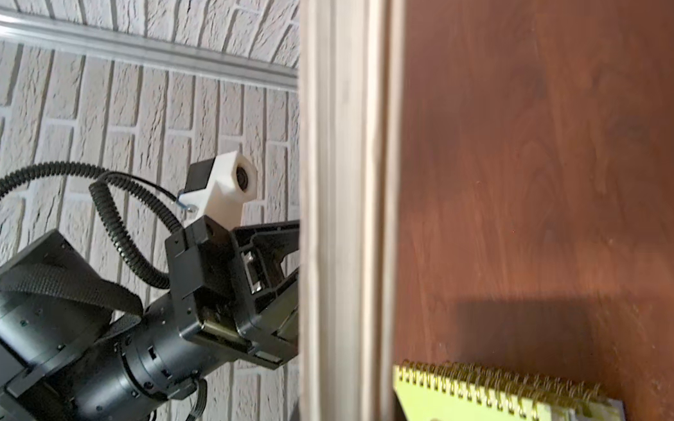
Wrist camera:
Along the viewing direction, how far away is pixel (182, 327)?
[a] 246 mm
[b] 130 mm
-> [a] 246 mm
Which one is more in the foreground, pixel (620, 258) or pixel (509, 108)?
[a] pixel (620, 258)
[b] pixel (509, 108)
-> [a] pixel (620, 258)
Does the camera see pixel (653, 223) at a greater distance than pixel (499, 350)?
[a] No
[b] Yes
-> [a] No
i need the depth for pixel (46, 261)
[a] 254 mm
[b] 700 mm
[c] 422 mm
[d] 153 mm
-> [a] 254 mm
